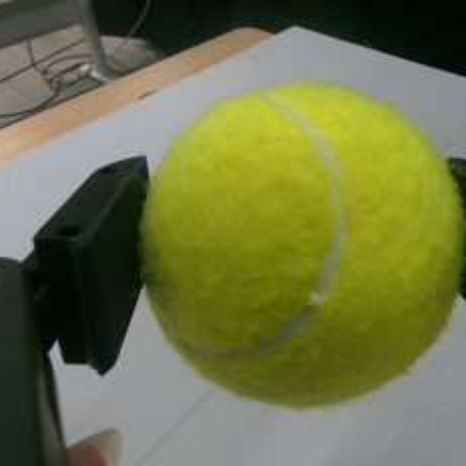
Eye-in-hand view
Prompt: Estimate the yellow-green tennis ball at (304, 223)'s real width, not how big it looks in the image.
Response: 6.8 centimeters

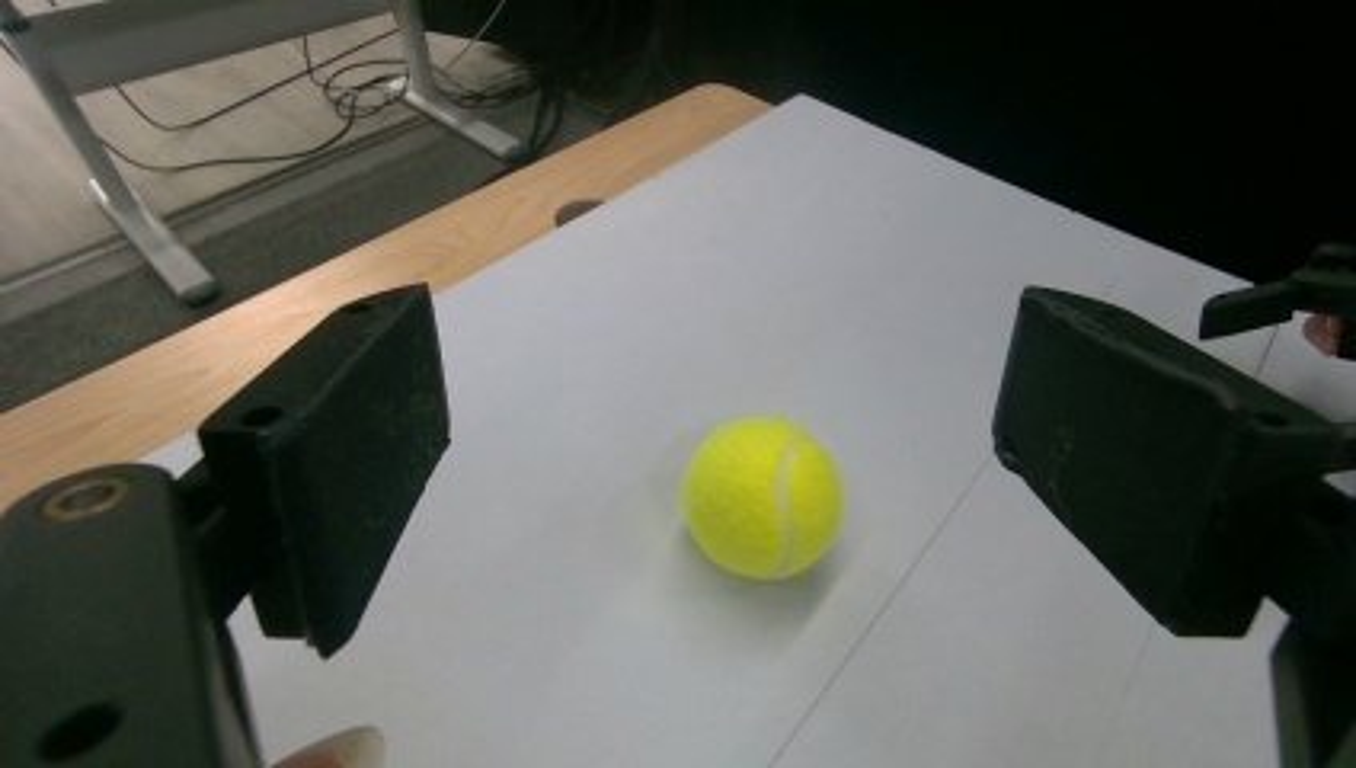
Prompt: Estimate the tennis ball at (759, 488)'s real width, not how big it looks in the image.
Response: 6.1 centimeters

